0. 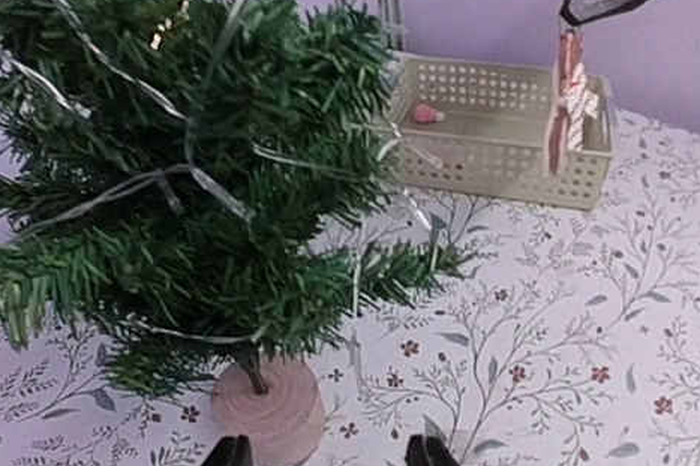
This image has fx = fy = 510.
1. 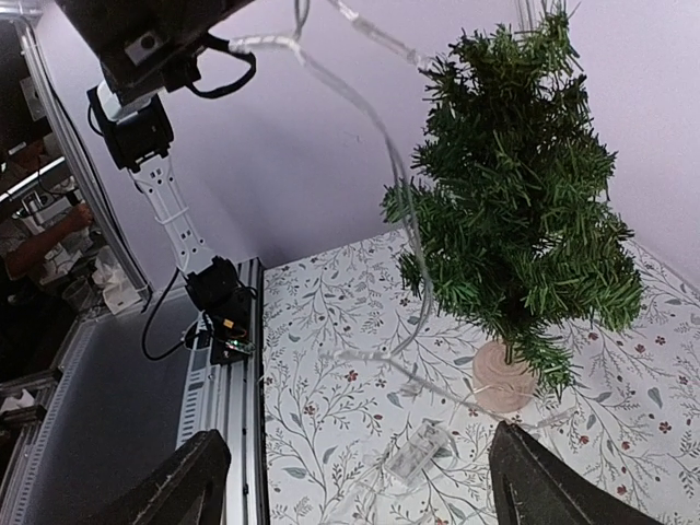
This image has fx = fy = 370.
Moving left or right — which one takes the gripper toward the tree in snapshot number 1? right
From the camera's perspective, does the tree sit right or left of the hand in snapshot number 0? left
